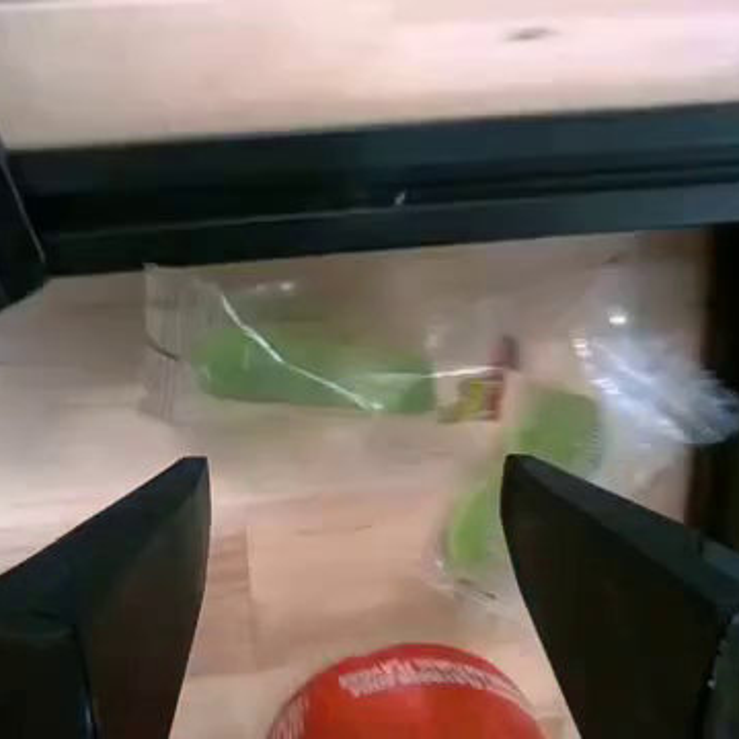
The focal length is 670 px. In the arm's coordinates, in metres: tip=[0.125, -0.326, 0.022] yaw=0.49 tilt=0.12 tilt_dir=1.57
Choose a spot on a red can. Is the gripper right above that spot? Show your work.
Red can: at (415, 690)
Spot straight below the gripper: (345, 425)
Offset right in the image ≈ 0.013 m
Offset up in the image ≈ -0.050 m
Image right, in the arm's axes = (cos(yaw), sin(yaw)) = (cos(0.49), sin(0.49)) = (0.882, 0.471)
Image up, in the arm's axes = (-sin(yaw), cos(yaw)) = (-0.471, 0.882)
Move = offset right × image right + offset up × image up = 0.013 × (0.882, 0.471) + (-0.050) × (-0.471, 0.882) = (0.035, -0.038) m
New position = tip + move = (0.125, -0.326) + (0.035, -0.038) = (0.160, -0.364) m
Distance to move = √(0.035² + (-0.038)²) = 0.052 m
Lined up (within 0.02 m)? 0.052 ≥ 0.02, so no
